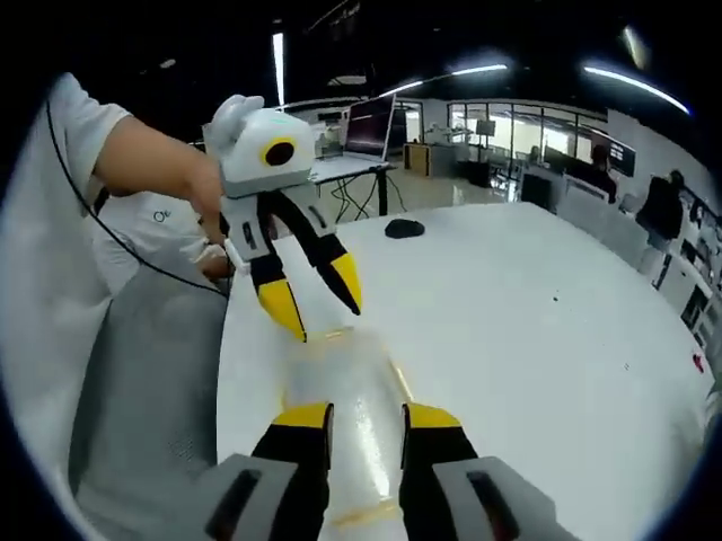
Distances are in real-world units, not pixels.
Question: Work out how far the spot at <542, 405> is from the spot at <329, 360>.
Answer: Best guess: 0.286 m.

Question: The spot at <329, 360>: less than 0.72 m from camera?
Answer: yes

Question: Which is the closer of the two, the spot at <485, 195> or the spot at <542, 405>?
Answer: It looks like the spot at <542, 405> is nearer.

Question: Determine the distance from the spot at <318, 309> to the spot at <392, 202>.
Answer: roughly 3.144 m

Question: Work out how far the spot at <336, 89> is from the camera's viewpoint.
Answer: Around 4.303 m.

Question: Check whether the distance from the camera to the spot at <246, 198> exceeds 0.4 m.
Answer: no

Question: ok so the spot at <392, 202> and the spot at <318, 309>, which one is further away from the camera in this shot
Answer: That's the spot at <392, 202>.

